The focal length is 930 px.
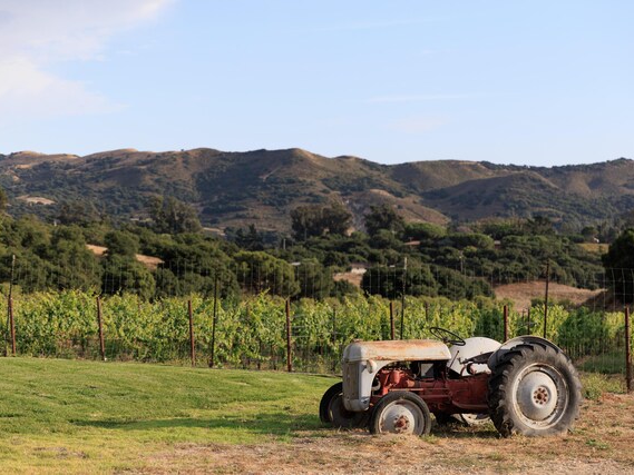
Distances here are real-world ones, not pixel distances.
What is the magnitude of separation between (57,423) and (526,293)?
5500 centimetres

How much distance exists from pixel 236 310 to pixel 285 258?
44347mm

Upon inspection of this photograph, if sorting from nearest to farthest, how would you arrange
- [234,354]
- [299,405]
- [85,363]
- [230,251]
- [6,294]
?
[299,405], [85,363], [234,354], [6,294], [230,251]

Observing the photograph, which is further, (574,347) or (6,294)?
(6,294)

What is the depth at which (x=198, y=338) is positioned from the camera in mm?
26764

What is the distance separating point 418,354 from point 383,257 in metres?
65.9

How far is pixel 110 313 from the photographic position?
27.5 metres

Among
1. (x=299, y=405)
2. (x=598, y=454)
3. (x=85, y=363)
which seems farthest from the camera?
(x=85, y=363)

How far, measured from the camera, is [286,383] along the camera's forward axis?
18.1 m

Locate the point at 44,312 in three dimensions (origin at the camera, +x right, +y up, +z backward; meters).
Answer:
(-8.09, -2.21, -27.46)

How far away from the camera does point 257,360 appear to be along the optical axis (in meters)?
26.2

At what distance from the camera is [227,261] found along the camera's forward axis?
5918cm

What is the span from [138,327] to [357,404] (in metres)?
15.9

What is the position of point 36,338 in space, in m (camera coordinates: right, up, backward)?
(-8.21, -2.96, -27.09)

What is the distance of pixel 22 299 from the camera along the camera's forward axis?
1161 inches

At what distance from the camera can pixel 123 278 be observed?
167 ft

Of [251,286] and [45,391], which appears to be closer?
[45,391]

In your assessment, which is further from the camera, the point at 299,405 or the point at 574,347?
the point at 574,347

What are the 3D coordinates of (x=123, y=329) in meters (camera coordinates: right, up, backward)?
(-5.67, -2.71, -27.12)

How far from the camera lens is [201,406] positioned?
48.5 feet

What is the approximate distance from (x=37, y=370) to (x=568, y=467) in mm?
11364

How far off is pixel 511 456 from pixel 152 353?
58.5ft

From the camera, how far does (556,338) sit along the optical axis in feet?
97.5
